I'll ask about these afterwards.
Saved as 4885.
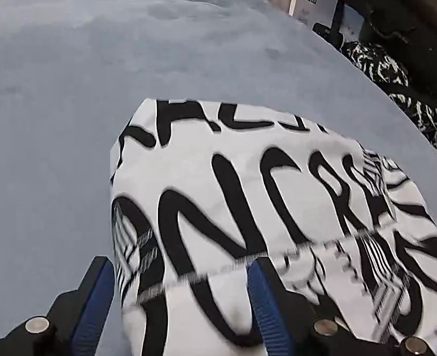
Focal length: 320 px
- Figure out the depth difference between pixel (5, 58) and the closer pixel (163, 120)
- about 4.6 inches
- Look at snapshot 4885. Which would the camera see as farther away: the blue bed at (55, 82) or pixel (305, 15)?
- pixel (305, 15)
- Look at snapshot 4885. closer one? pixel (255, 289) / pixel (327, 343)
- pixel (327, 343)
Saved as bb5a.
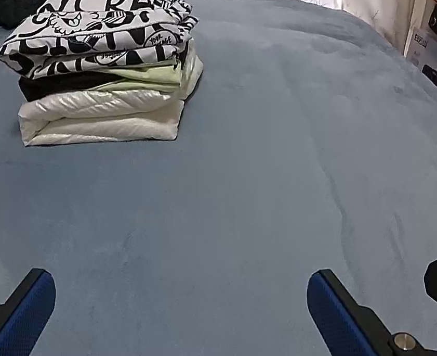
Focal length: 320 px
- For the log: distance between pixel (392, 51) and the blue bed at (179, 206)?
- about 37.5 inches
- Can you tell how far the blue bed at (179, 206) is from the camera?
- about 14.7 inches
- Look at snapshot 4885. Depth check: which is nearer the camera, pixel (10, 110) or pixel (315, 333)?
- pixel (315, 333)
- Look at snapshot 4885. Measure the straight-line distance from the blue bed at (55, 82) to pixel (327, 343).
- about 16.2 inches
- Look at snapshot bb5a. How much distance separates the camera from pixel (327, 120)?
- about 21.3 inches
